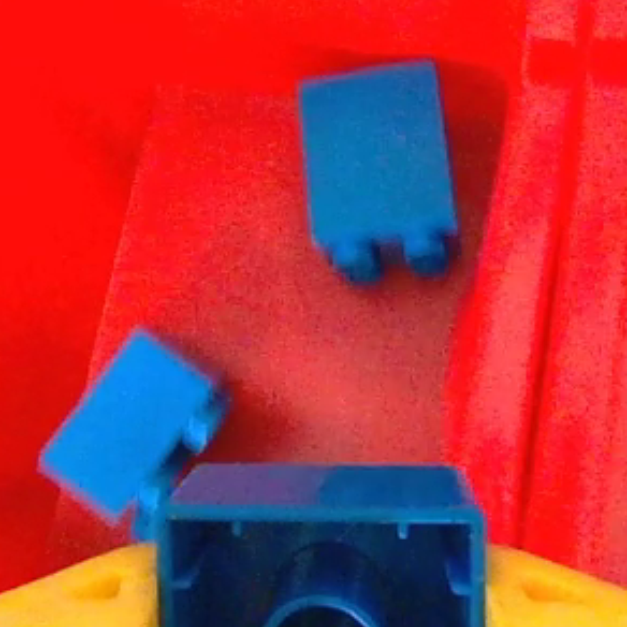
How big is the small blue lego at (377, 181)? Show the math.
Physical size ~ 4.1 cm
Endpoints: (362, 71), (388, 251)
Apparent size = sqrt((388 - 362)**2 + (251 - 71)**2) = 182 px
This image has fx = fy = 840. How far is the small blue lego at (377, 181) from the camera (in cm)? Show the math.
Distance = focal length * physical size / apparent size = 840 * 4.1 / 182 = 18.9 cm
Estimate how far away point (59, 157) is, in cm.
19.0
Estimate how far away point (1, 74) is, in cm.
16.7
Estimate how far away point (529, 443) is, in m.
0.122
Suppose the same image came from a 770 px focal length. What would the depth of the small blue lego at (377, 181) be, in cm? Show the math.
Distance = focal length * physical size / apparent size = 770 * 4.1 / 182 = 17.3 cm
